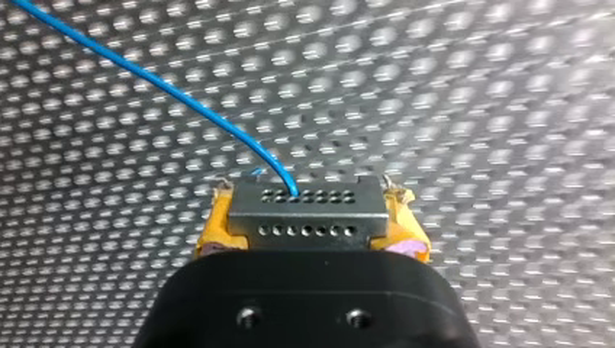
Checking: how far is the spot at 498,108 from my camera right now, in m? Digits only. 0.248
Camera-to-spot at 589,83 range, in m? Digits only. 0.232
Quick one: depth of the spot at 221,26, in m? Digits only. 0.267
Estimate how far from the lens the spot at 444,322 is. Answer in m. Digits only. 0.074
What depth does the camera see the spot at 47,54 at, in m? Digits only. 0.304
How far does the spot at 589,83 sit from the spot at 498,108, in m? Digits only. 0.046
